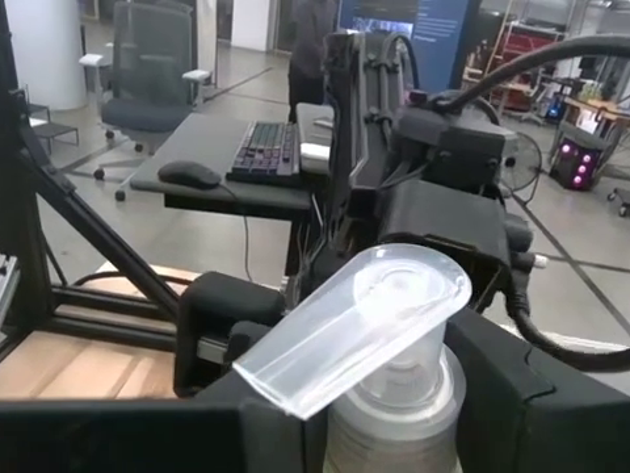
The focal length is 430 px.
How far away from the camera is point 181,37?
10.391ft

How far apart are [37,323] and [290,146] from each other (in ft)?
2.621

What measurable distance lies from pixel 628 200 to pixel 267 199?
501.1 centimetres

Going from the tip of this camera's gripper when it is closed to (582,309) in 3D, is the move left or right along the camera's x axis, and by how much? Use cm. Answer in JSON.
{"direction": "right", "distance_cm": 173.0}

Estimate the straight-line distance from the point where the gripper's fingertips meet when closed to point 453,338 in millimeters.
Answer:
27

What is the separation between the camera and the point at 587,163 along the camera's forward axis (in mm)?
4676

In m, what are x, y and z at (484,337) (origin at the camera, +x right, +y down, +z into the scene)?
(0.032, 0.019, 0.077)

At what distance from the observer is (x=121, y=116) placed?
3182mm

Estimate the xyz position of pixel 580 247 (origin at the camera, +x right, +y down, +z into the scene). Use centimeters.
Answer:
(227.7, 9.5, 347.6)

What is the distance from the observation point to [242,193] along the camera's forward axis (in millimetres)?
959

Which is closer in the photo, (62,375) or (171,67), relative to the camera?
(62,375)

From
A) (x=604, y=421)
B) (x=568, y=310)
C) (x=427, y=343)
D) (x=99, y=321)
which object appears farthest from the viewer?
(x=568, y=310)

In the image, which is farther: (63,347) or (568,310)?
(568,310)

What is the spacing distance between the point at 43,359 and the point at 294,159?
72.5 centimetres

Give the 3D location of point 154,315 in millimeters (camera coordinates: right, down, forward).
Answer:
(-230, 114, 626)

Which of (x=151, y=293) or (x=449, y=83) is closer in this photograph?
(x=151, y=293)

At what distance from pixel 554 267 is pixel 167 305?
3.284 metres

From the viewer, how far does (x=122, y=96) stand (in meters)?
3.265

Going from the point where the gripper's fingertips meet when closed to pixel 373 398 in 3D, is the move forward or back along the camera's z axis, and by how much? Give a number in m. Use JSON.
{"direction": "back", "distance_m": 0.032}

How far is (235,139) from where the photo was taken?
1.243 metres

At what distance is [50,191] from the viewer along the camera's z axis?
506mm

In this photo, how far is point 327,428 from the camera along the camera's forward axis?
0.078 meters

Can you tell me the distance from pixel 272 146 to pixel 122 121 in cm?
244.2

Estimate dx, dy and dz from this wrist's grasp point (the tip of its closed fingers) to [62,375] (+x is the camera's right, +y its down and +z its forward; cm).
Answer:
(-32.4, 15.0, 42.5)

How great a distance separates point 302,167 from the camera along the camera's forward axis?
0.994m

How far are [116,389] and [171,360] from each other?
0.238ft

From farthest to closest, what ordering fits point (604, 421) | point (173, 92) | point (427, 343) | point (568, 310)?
point (173, 92)
point (568, 310)
point (427, 343)
point (604, 421)
